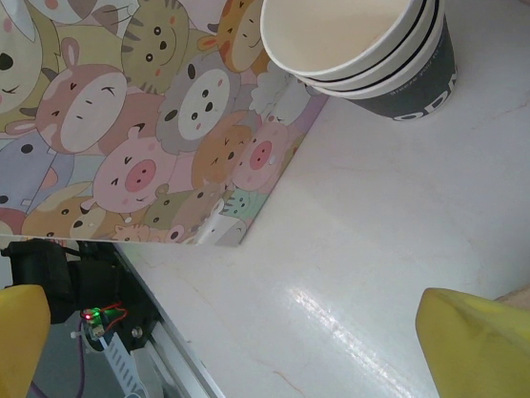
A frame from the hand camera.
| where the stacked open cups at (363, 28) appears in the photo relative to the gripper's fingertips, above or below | Above. |
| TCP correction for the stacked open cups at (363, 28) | Right 86 millimetres and up 46 millimetres. |
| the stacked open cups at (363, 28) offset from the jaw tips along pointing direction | 193 millimetres. |
